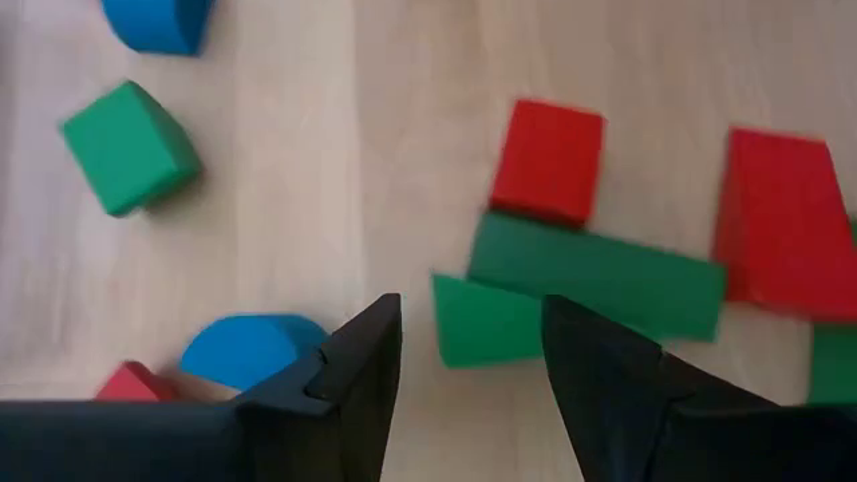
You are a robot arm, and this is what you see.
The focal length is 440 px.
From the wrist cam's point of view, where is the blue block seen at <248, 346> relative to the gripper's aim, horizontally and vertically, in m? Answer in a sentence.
Before approaching the blue block seen at <248, 346>, the arm must first move 0.061m to the left and 0.012m down.
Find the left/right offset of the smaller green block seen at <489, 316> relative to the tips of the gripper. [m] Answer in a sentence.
Laterally, the smaller green block seen at <489, 316> lies away from the gripper tips by 0.005m to the right.
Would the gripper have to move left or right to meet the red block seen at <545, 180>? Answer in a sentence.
Relative to the gripper, the red block seen at <545, 180> is on the right.
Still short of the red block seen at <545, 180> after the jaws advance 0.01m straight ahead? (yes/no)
Yes.
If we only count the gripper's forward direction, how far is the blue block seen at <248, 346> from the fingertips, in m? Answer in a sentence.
Moving straight along its axis, the tool tip reaches the level of the blue block seen at <248, 346> after 0.006m.
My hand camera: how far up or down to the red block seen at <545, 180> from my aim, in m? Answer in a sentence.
The TCP, moving up or down in the tool frame to center on the red block seen at <545, 180>, needs to go 0.030m up.
